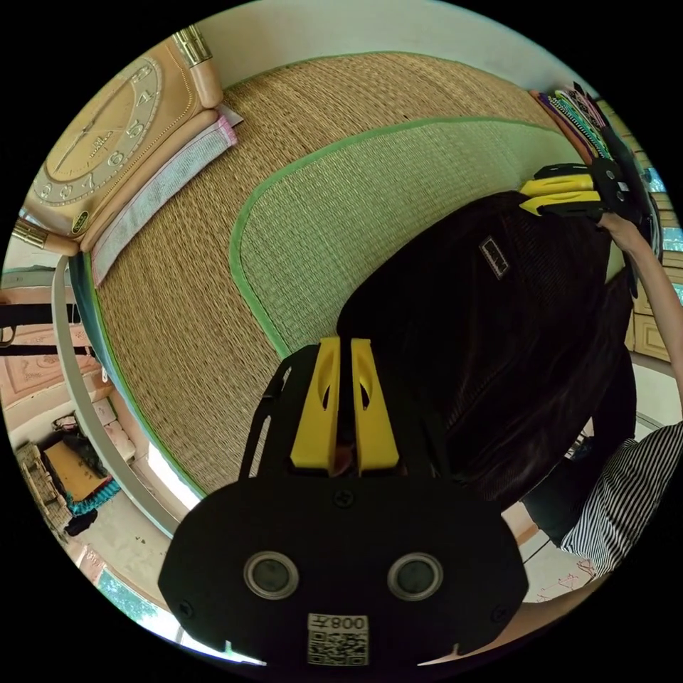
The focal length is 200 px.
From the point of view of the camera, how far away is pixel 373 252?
0.214m

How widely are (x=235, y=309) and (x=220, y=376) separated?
8.9 centimetres

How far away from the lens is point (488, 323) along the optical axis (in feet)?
0.732

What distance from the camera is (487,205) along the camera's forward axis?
195mm

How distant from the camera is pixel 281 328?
0.736 feet

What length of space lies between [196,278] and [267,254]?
105 millimetres

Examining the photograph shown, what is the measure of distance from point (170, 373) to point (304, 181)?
0.321m

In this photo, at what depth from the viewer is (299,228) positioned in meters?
0.204

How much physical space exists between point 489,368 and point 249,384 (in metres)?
0.319

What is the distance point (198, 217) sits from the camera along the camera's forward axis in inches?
7.49

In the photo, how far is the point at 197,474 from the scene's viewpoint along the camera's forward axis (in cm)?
25.7

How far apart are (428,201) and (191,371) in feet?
1.274

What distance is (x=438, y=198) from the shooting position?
0.201 meters

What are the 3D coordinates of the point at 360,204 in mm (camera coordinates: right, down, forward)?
(17, -171, 201)

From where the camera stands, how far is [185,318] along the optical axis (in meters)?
0.215

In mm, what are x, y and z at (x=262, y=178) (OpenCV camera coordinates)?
(-106, -218, 188)

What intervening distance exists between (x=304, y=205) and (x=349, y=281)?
0.110 meters

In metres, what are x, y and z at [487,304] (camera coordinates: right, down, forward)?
(0.186, -0.058, 0.220)
